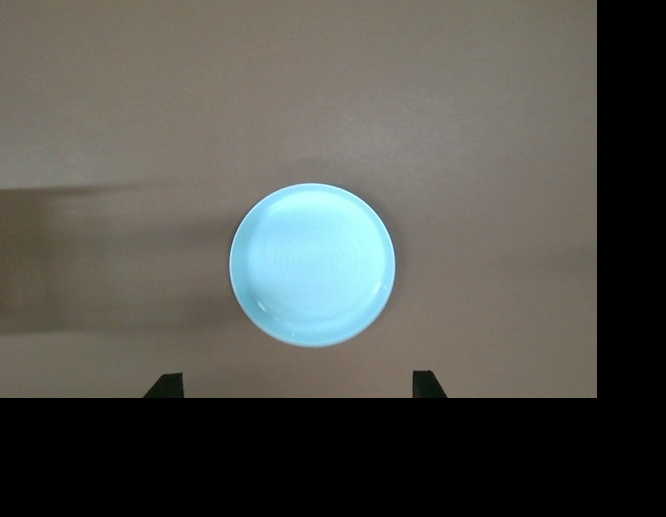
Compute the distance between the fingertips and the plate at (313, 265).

28.4 centimetres

